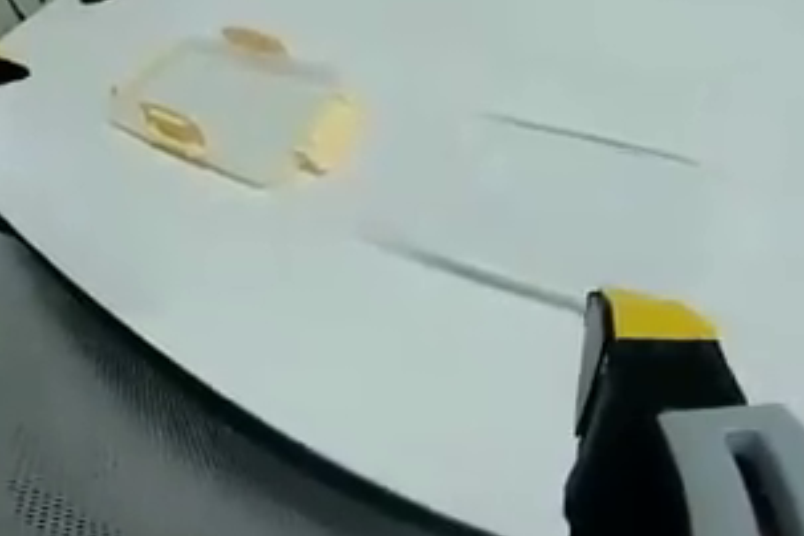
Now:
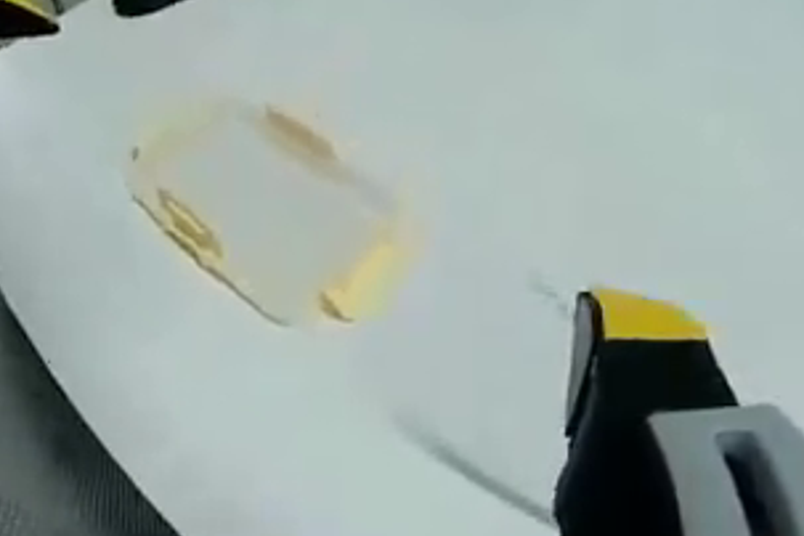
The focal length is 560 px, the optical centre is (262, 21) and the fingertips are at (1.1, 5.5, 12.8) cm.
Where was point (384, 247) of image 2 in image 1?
[343, 112]
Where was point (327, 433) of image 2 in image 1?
[321, 264]
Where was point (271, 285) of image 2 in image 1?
[250, 159]
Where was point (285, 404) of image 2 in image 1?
[279, 249]
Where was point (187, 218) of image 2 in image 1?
[171, 119]
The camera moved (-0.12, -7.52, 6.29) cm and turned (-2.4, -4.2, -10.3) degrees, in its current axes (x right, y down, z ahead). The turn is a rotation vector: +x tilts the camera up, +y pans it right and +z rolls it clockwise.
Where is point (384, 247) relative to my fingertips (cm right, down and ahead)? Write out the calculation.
Match in image 1: (343, 112)
Lens distortion: too large to triangulate
Estimated depth ~ 30.1 cm
Right of the camera ~ 7.1 cm
Down from the camera ~ 13.1 cm
From the fingertips = (right, down, depth) - fingertips = (7.1, 13.1, 30.1) - (1.1, 5.5, 12.8) = (6.0, 7.6, 17.3) cm
Between the fingers? no
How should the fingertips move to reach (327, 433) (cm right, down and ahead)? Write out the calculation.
Match in image 1: (321, 264)
Lens distortion: too large to triangulate
Estimated depth ~ 21.2 cm
Right of the camera ~ 3.1 cm
Down from the camera ~ 19.6 cm
From the fingertips = (right, down, depth) - fingertips = (3.1, 19.6, 21.2) - (1.1, 5.5, 12.8) = (2.0, 14.1, 8.4) cm
Between the fingers? no
